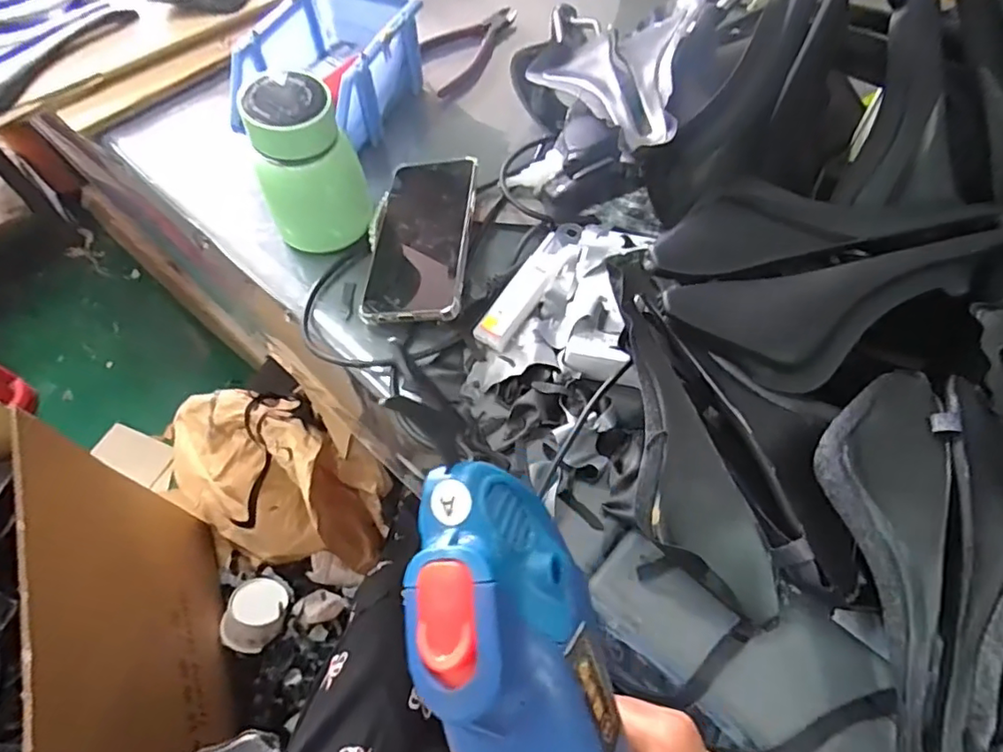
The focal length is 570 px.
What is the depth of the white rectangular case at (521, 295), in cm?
44.2
